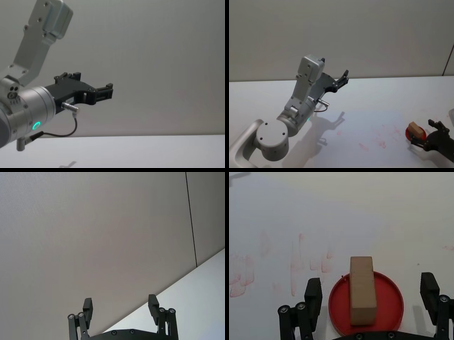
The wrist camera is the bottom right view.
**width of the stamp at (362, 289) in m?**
0.02 m

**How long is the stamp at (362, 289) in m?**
0.05 m

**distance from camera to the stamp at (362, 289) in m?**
0.18 m

